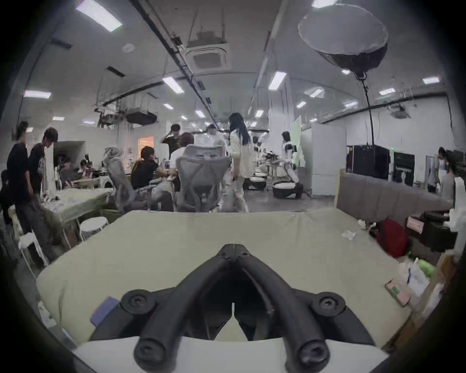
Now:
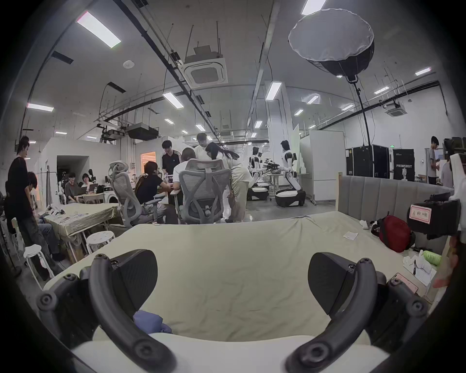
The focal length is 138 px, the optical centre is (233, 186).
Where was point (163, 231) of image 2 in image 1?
[156, 219]
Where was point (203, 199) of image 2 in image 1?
[200, 186]
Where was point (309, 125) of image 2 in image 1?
[310, 118]
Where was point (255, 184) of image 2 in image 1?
[253, 174]
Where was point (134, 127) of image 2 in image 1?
[132, 111]
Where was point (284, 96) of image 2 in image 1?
[287, 87]
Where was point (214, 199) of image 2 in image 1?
[211, 187]
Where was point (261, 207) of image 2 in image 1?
[257, 197]
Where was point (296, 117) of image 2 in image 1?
[298, 109]
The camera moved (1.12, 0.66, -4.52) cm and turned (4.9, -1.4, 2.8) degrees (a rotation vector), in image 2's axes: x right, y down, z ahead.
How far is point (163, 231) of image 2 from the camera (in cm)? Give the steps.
In image 1: (156, 219)
Lens distortion: too large to triangulate
Depth ≈ 100.9 cm
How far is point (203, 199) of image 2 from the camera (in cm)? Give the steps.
In image 1: (200, 186)
Lens distortion: small
Corrected for the turn = (200, 186) rotated by (-4.9, 1.4, -2.8) degrees = (204, 199)
Parallax in x = 204 − 203 = 1 px, too small to triangulate
Depth ≈ 125.5 cm
